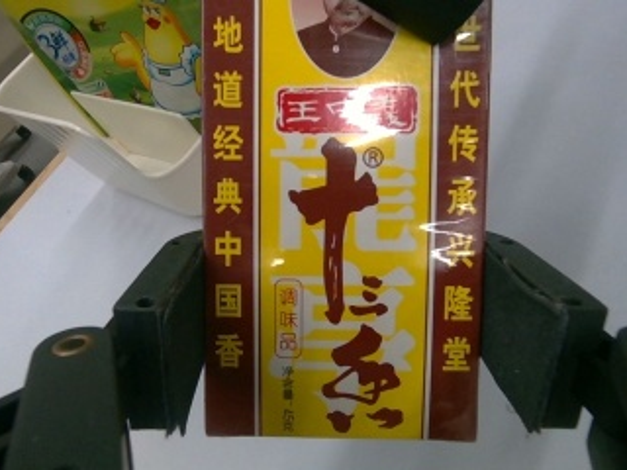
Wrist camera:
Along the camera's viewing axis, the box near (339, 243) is 80 mm out.
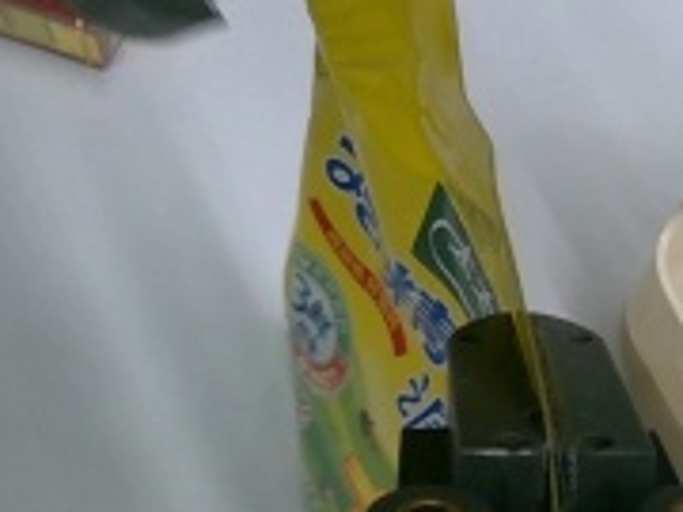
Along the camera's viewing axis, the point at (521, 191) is 317 mm out.
